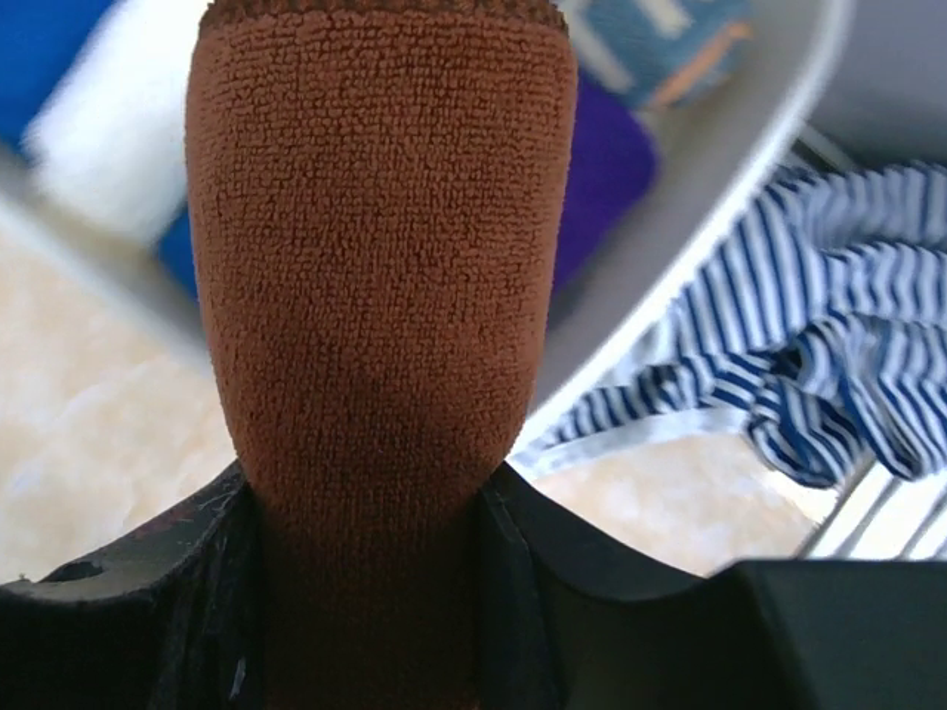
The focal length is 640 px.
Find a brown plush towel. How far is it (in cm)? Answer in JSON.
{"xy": [379, 110], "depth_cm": 8.1}
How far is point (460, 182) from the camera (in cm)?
8.4
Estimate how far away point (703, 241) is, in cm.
23.7
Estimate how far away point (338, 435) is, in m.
0.10
